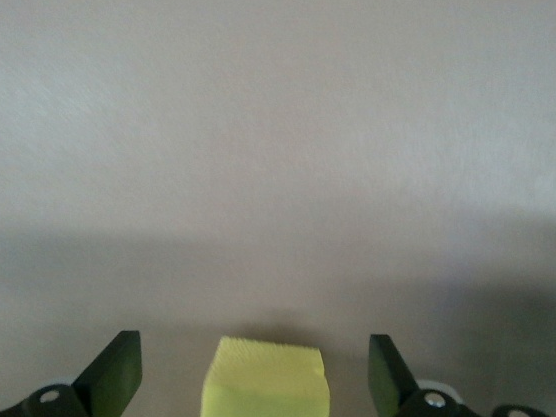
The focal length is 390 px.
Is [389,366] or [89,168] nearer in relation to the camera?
[389,366]

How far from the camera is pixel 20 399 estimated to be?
0.233 m

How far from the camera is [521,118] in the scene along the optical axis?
0.739 feet

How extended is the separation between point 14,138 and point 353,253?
0.699 feet

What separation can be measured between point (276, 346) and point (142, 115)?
15.6 centimetres

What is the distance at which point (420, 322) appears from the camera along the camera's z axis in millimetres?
228

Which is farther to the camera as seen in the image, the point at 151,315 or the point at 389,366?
the point at 151,315

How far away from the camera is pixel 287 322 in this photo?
22.9cm

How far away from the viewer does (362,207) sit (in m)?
0.227

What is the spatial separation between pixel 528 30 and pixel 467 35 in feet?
0.118

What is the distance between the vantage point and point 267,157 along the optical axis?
0.228 meters

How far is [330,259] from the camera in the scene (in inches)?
8.98

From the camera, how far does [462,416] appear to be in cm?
10.1

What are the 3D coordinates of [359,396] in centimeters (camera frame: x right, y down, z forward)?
(4.8, 11.1, 22.8)

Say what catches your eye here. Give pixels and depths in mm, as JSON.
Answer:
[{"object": "brown table", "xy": [277, 112], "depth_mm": 227}, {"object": "yellow block", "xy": [263, 391], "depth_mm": 172}]

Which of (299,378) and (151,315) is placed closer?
(299,378)

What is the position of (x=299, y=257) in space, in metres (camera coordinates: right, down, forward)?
(0.013, 0.029, 0.228)

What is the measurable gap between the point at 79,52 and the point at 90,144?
0.055 meters
